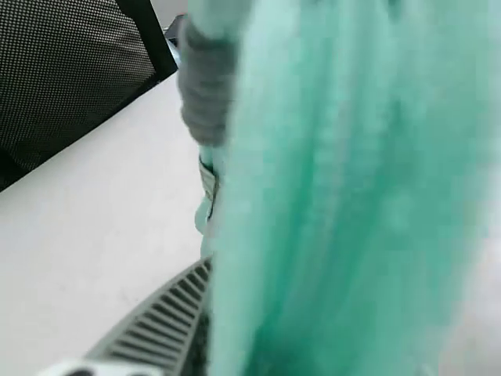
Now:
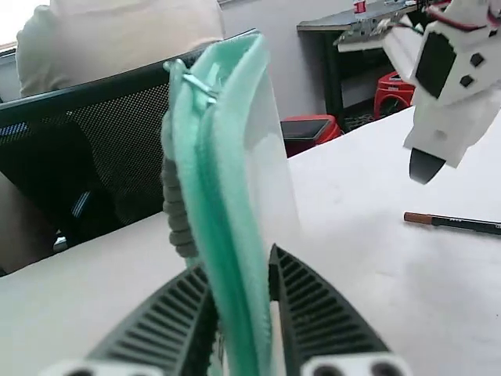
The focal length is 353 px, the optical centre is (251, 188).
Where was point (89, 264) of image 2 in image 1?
out of view
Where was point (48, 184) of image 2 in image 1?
out of view
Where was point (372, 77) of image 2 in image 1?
out of view
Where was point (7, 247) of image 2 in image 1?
out of view
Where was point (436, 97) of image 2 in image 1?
out of view
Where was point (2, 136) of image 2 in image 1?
out of view
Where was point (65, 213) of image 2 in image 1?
out of view
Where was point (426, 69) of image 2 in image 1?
out of view
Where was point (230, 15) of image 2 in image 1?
out of view
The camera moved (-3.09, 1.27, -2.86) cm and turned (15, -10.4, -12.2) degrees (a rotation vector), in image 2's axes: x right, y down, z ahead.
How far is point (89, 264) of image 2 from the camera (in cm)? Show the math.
Same point in image 1: out of view, so can't triangulate
Estimated depth ≈ 42.9 cm
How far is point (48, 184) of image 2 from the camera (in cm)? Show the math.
Same point in image 1: out of view, so can't triangulate
Estimated depth ≈ 59.8 cm
